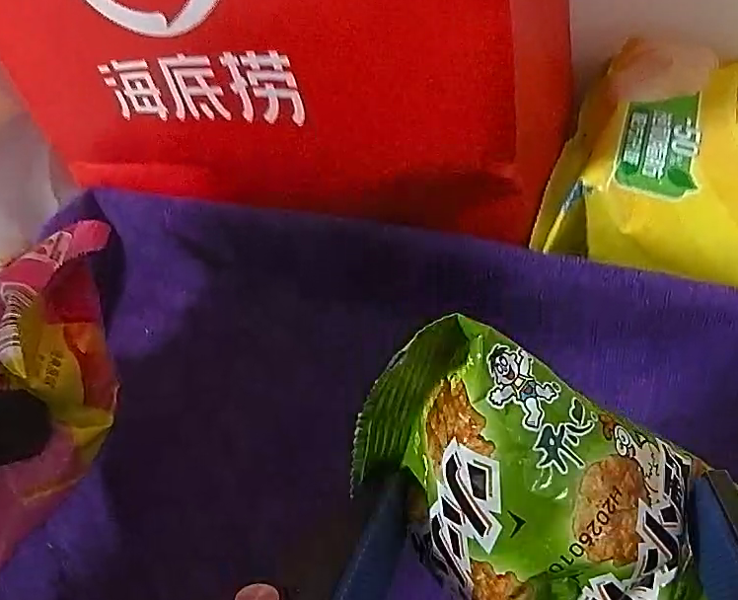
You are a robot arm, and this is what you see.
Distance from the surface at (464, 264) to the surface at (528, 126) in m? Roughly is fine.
0.05 meters

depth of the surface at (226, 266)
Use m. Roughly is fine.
0.24 meters

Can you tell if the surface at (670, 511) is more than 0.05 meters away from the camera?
yes

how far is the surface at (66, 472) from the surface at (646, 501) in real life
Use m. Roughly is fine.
0.15 meters

